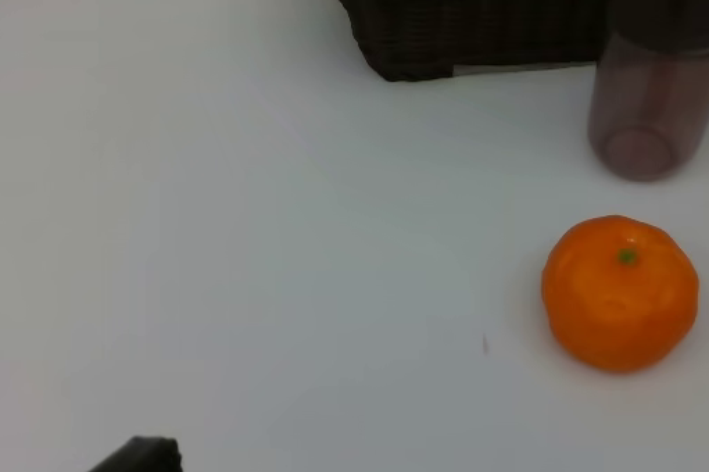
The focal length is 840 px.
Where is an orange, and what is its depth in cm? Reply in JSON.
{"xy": [620, 292], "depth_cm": 39.2}
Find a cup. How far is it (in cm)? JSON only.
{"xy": [662, 74], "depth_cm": 42.9}
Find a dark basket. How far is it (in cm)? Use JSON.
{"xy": [537, 13], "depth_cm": 51.4}
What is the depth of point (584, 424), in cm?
40.9
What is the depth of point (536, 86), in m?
0.546
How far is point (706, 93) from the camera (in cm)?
44.5
